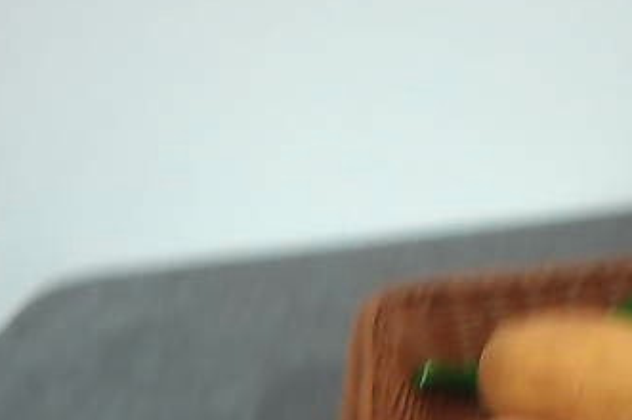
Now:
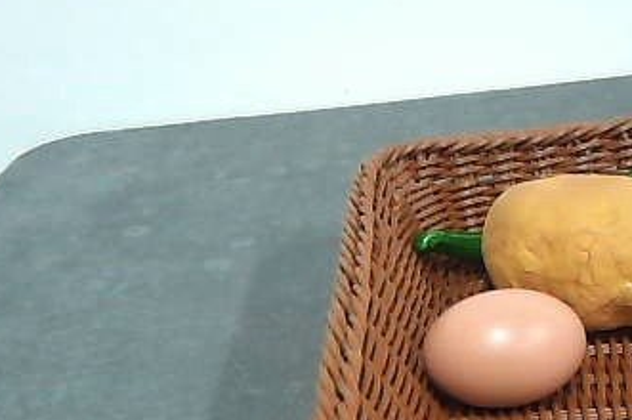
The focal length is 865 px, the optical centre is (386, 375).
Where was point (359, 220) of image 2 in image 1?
[362, 357]
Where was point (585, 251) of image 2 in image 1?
[576, 387]
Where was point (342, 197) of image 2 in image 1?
[344, 334]
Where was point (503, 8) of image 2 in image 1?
[491, 153]
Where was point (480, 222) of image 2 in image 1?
[475, 357]
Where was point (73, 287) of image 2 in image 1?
out of view
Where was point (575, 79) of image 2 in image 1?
[561, 215]
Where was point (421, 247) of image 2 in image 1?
[420, 382]
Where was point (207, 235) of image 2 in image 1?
[214, 370]
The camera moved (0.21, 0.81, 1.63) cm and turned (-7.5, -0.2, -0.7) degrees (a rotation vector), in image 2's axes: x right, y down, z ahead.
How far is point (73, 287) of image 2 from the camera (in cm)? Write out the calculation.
Same point in image 1: out of view, so can't triangulate
Estimated depth: about 47.9 cm
